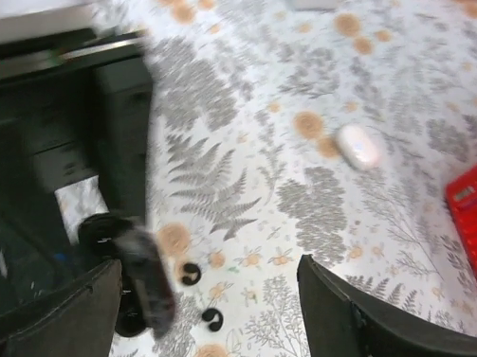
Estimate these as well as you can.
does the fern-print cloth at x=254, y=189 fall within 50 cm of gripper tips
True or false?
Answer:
true
